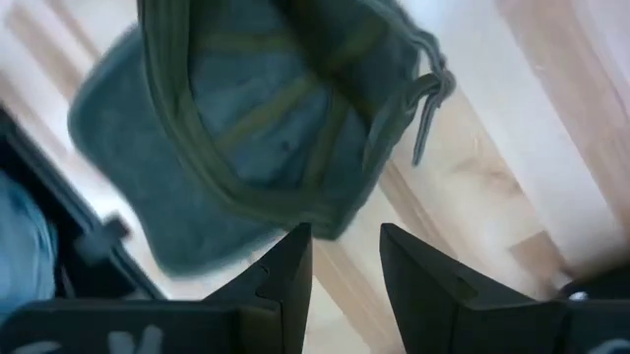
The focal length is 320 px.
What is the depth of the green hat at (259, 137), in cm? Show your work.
True size ~ 26.6 cm
Opposite edges: (73, 137), (425, 137)
Apparent size = 425 - 73 = 352 px
Depth = focal length * true size / apparent size = 320 * 26.6 / 352 = 24.2 cm
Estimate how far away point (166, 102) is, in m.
0.237
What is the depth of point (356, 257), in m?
0.267
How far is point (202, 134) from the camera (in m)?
0.253
